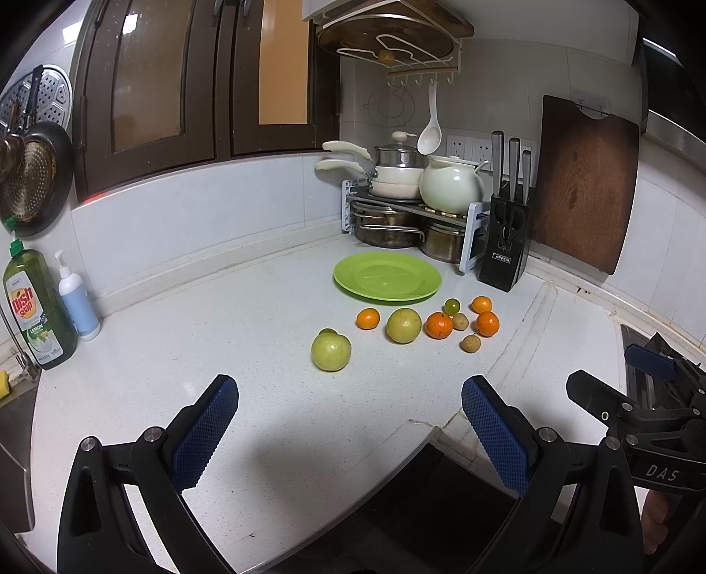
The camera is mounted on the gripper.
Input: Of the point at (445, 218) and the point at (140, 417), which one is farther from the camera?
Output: The point at (445, 218).
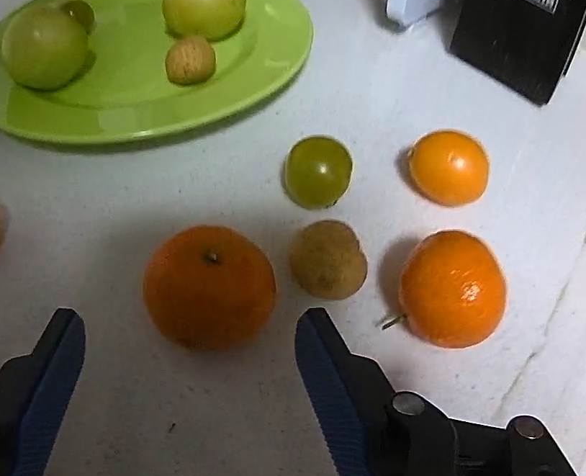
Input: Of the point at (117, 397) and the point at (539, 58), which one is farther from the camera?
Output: The point at (539, 58).
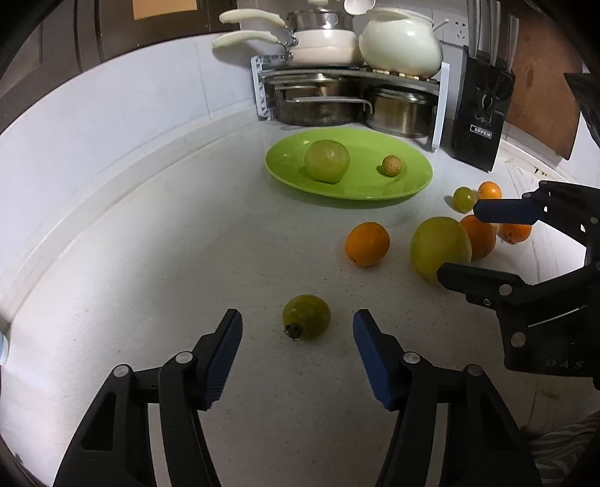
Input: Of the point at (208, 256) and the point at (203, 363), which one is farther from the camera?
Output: The point at (208, 256).
